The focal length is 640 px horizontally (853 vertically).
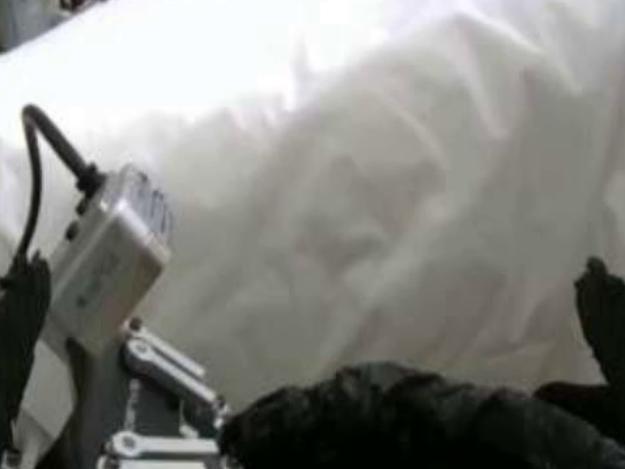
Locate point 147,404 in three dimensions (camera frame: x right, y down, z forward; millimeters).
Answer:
(-61, 47, 227)

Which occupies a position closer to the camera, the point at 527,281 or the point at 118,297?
the point at 118,297

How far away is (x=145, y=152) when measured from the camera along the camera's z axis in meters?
0.433

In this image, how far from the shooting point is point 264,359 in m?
0.456

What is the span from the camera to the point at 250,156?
434mm

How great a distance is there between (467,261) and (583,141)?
0.319ft

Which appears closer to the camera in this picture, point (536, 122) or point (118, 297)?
point (118, 297)

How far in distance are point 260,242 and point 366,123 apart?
95 mm

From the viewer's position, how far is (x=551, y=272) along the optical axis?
1.527ft

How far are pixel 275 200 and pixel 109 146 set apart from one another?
0.119 metres

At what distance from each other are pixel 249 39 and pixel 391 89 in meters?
0.123

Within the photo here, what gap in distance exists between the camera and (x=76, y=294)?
0.654 feet

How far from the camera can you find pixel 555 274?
0.467 metres

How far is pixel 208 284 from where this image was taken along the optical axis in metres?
0.439

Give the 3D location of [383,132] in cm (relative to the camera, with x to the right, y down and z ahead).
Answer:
(4.8, -5.2, 44.3)

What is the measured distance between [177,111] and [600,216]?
11.81 inches

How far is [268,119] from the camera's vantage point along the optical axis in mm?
439

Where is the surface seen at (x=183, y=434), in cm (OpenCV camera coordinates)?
(-4.8, 5.6, 23.1)

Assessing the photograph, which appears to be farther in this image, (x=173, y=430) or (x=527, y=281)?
(x=527, y=281)

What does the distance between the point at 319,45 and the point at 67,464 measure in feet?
1.083

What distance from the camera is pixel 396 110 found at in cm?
44.5
